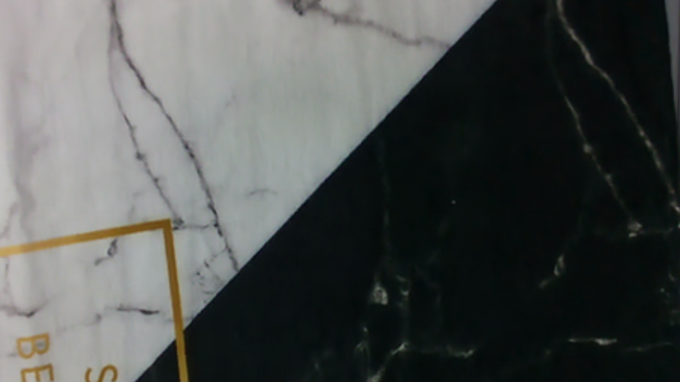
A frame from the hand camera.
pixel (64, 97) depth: 15 inches
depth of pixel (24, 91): 15 inches
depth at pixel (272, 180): 16 inches
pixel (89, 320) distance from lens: 16 inches
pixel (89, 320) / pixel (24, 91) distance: 6 inches
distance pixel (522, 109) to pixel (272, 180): 6 inches
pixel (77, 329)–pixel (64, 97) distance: 5 inches
